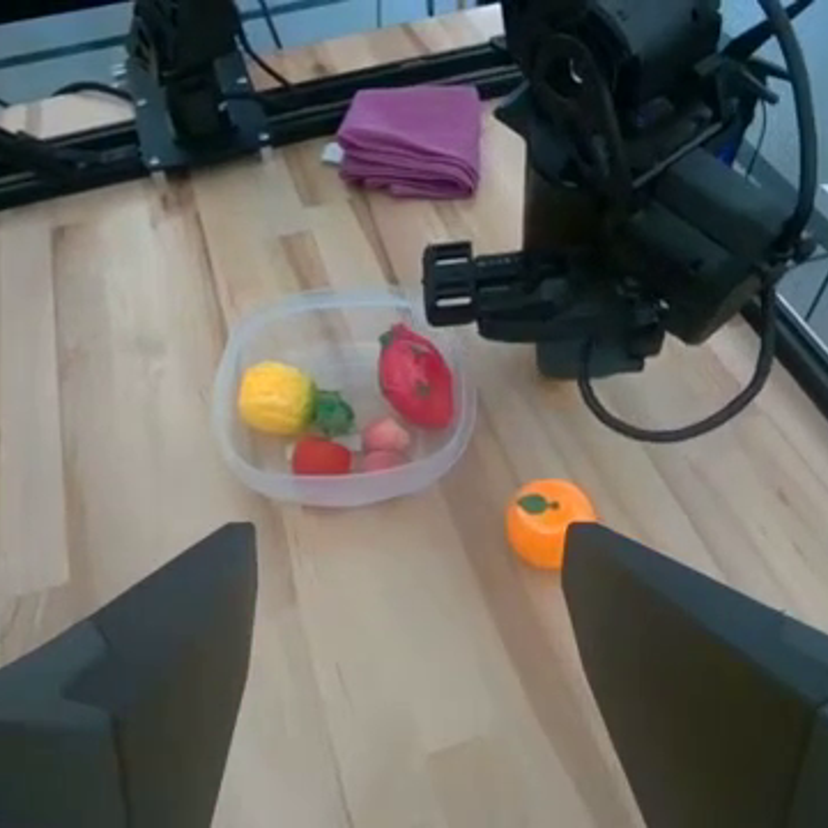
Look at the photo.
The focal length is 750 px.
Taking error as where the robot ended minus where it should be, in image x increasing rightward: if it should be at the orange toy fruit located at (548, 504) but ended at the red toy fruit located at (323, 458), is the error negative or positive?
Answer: Negative.
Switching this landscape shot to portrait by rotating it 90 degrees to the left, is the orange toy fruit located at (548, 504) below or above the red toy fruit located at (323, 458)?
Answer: Above.
